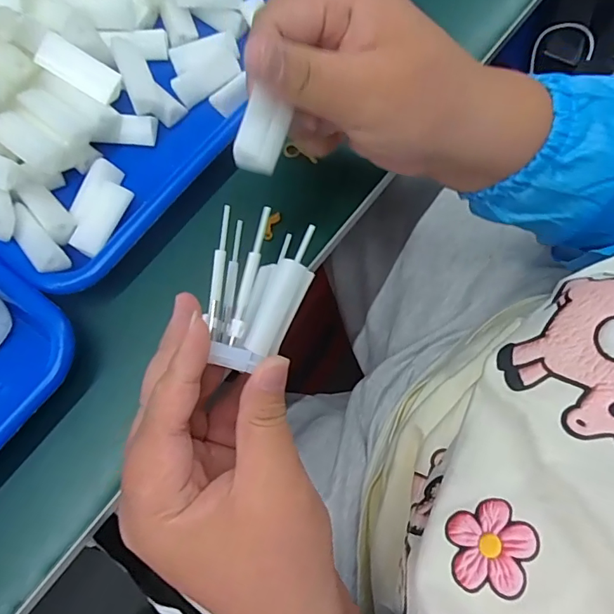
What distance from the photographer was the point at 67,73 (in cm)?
27.4

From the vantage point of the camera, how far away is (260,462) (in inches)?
7.82

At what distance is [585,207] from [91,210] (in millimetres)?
291

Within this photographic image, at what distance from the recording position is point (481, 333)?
0.357m

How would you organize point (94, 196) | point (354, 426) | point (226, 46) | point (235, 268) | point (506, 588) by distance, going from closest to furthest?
point (506, 588) → point (235, 268) → point (94, 196) → point (226, 46) → point (354, 426)

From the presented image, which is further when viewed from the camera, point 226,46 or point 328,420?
point 328,420

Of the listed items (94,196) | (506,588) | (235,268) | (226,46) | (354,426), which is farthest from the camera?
(354,426)

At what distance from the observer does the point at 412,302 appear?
0.441 m

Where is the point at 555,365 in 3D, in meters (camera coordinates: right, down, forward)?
(0.110, 0.026, 0.205)

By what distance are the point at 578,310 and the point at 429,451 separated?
5.34 inches

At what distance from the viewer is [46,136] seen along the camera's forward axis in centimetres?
26.8

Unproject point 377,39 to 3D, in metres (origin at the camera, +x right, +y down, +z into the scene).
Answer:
(0.031, -0.118, 0.206)

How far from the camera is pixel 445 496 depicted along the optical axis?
20.5cm

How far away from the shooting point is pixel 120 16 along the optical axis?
0.983ft

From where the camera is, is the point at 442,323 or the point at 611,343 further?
the point at 442,323

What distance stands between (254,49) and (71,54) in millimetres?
149

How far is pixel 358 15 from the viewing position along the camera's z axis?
0.208m

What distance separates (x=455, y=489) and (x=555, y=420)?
52 millimetres

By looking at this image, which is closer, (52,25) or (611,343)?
(611,343)

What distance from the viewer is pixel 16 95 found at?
0.271 meters

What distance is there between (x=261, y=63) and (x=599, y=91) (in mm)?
189

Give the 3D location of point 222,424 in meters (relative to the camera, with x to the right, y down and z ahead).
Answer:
(-0.045, 0.063, 0.250)

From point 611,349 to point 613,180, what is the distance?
0.115 m
